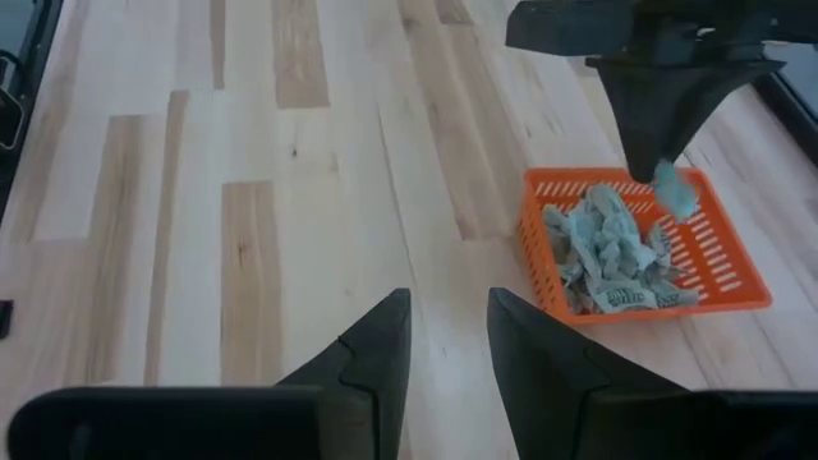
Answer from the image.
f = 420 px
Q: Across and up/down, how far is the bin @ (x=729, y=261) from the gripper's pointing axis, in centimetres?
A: It's 22.0 centimetres right and 6.8 centimetres down in the gripper's frame.
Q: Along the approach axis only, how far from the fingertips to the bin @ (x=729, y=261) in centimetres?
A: Estimated 17.7 centimetres.
